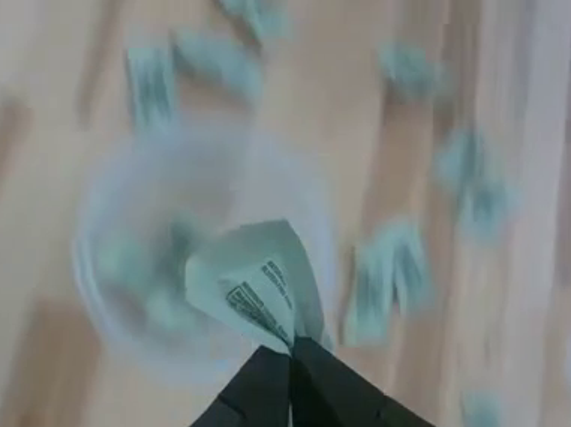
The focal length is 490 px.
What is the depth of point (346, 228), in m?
0.318
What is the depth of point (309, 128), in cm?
31.7
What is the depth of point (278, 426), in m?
0.067
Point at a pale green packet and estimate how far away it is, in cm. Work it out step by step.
Pixel: (212, 54)
Endpoints: (174, 37), (261, 81)
Size in pixels = √((261 - 174)² + (81 - 37)²) = 97 px
Physical size ≈ 5.9 cm
Depth = focal length × physical size / size in pixels = 490 × 5.9 / 97 = 29.8 cm
